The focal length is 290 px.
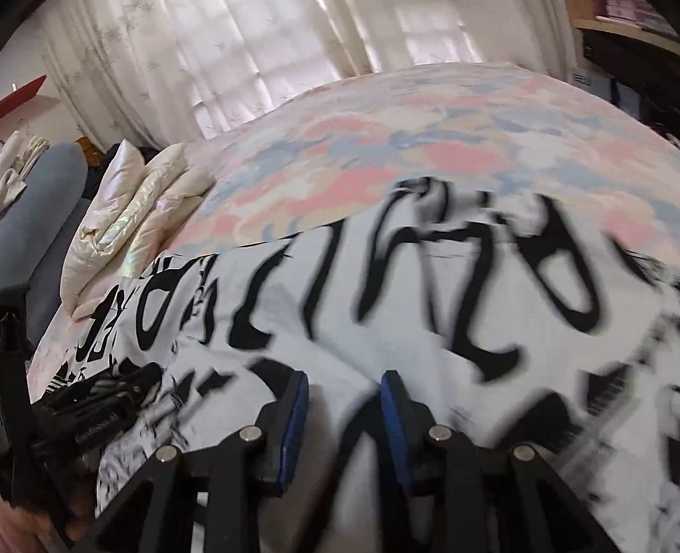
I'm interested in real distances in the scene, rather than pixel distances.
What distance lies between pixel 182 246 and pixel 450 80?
689 millimetres

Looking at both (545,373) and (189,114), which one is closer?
(545,373)

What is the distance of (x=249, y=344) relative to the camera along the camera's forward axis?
15.3 centimetres

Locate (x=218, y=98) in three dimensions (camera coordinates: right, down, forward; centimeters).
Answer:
(-55.6, -83.7, 105.3)

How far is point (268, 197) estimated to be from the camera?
34.4cm

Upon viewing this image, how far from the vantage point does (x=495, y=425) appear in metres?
0.092

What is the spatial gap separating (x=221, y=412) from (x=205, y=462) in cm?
6.8

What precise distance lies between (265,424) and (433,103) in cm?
54.9

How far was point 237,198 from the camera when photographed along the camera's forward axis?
38.3 cm

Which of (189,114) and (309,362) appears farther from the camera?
(189,114)

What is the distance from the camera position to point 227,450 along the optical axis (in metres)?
0.064

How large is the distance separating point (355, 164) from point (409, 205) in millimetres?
178

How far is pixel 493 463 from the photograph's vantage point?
0.195 feet

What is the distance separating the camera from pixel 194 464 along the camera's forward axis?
0.061 meters

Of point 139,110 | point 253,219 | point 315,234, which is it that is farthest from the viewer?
point 139,110

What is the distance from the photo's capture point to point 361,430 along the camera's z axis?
100 mm

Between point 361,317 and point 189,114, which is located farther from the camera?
point 189,114

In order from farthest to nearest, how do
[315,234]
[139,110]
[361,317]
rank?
[139,110], [315,234], [361,317]

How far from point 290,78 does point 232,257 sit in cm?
115.6

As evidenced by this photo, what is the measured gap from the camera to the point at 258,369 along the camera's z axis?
138 mm

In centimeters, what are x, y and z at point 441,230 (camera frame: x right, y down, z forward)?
(6.3, -3.0, 17.0)

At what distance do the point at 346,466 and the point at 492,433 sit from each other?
60 millimetres

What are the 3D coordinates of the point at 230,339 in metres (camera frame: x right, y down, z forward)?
(-0.066, 0.037, 0.159)
